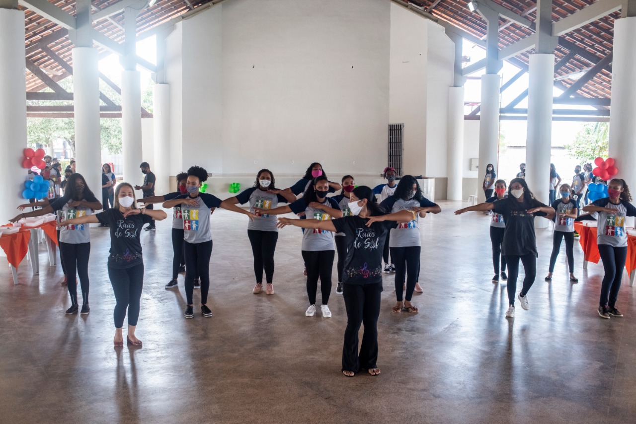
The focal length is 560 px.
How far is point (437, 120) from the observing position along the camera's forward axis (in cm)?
2105

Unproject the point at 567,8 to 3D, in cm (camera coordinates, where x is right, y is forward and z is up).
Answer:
(639, 1423, 523)

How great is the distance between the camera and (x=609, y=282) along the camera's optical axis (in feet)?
20.1

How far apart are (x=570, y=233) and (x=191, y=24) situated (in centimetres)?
1583

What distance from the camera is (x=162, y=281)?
25.7 feet

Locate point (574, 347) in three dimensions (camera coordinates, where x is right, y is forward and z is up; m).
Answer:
(2.39, 5.19, -1.27)

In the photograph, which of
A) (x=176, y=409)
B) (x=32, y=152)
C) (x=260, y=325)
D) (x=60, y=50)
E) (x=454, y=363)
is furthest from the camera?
(x=60, y=50)

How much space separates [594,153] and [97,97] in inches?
868

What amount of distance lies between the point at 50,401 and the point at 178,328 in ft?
5.85

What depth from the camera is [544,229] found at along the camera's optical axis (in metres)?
14.0

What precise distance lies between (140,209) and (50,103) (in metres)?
27.7

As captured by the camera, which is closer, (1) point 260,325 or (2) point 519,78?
(1) point 260,325

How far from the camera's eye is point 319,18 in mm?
20359

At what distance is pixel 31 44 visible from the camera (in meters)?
16.5

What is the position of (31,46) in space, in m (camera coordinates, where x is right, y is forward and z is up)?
(-8.55, 16.56, 4.93)

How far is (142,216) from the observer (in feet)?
16.5

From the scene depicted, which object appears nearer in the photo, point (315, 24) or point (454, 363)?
point (454, 363)

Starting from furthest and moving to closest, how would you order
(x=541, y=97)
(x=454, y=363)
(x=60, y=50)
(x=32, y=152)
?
(x=60, y=50)
(x=541, y=97)
(x=32, y=152)
(x=454, y=363)

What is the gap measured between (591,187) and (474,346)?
7.48m

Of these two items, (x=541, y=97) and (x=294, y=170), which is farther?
(x=294, y=170)

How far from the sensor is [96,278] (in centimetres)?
799

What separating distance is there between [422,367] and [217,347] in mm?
1863

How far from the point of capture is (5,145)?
968 cm
